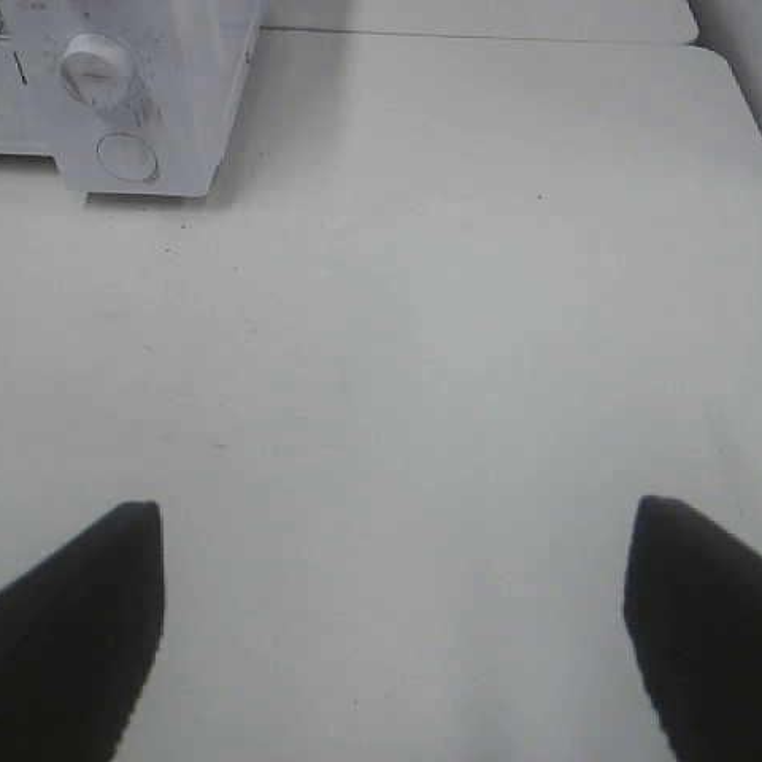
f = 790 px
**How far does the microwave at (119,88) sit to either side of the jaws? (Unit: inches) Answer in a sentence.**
The lateral move that lines the hand up with the microwave at (119,88) is 5.7 in left.

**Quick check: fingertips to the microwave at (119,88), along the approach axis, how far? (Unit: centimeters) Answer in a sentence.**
Counting only the direction the gripper points, the microwave at (119,88) is ahead of the jaw tips by 36.2 cm.

